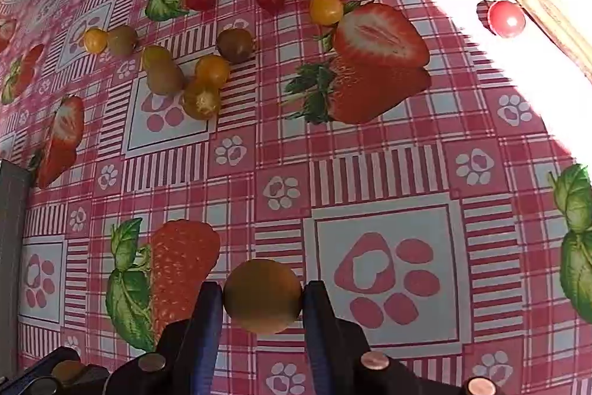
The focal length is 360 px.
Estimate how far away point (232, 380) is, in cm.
16.8
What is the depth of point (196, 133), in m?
0.215
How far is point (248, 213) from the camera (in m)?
0.188
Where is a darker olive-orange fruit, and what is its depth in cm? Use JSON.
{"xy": [262, 296], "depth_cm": 11.4}
